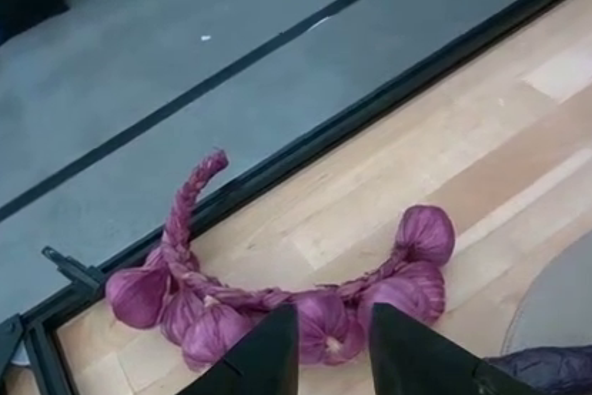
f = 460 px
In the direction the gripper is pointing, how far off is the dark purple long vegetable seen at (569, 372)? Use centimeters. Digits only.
15.6

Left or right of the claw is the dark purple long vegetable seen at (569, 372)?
right

